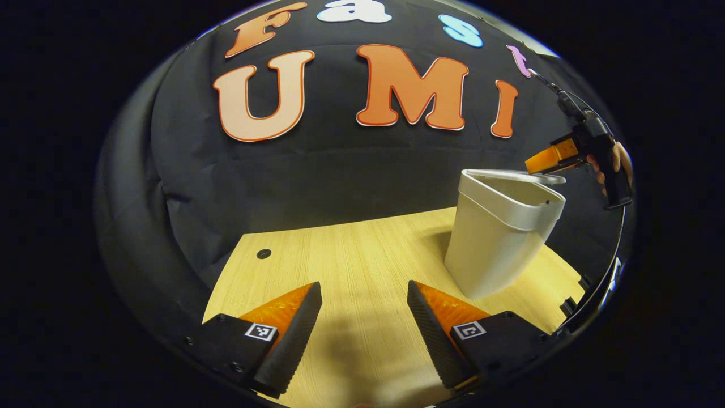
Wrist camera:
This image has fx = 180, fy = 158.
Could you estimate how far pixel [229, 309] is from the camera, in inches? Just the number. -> 11.9
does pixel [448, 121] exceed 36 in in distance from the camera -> no
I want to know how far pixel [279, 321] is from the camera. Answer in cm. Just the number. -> 7.9
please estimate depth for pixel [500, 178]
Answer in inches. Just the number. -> 13.4
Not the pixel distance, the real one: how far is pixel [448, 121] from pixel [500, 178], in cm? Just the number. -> 26.7
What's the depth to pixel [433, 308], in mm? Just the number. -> 97
